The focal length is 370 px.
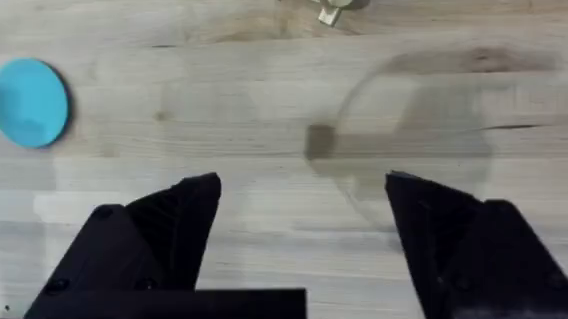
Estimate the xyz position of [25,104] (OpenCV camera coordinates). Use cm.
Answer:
(-34.1, -7.3, 49.7)

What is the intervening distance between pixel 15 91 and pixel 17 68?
1.20 inches

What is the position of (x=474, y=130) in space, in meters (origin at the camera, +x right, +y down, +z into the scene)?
(0.208, -0.032, 0.389)

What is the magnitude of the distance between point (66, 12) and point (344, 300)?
0.500 meters

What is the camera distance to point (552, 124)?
37.2cm

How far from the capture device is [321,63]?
1.353 feet

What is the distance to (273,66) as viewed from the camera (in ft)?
1.393

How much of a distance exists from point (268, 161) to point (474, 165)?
0.234 meters

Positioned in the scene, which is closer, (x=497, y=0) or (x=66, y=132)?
(x=497, y=0)

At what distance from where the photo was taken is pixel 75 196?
0.507 meters

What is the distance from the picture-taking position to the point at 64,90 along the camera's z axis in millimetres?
483

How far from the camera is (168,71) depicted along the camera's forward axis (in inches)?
17.82

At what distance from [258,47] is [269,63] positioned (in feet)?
0.074

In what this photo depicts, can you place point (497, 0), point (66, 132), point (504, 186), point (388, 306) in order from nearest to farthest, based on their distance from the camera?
1. point (497, 0)
2. point (504, 186)
3. point (388, 306)
4. point (66, 132)

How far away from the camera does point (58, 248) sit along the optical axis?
526mm

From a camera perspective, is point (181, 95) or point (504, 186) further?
point (181, 95)

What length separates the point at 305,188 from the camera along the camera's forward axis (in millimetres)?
438

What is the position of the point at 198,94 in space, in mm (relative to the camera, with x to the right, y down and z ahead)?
(-103, -79, 449)

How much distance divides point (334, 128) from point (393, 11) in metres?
0.142

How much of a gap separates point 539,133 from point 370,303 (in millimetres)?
270

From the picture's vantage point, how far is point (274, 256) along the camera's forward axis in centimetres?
45.9

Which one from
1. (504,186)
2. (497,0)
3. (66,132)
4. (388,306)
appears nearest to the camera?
(497,0)
